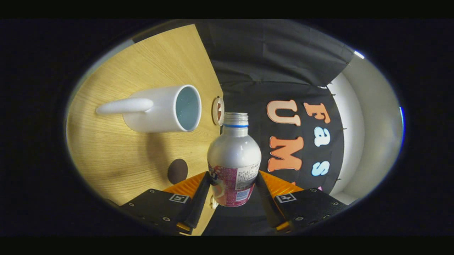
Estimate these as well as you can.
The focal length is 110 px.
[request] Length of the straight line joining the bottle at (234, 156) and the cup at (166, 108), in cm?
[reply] 7.9 cm
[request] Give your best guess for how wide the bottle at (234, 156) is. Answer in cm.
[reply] 5.8 cm
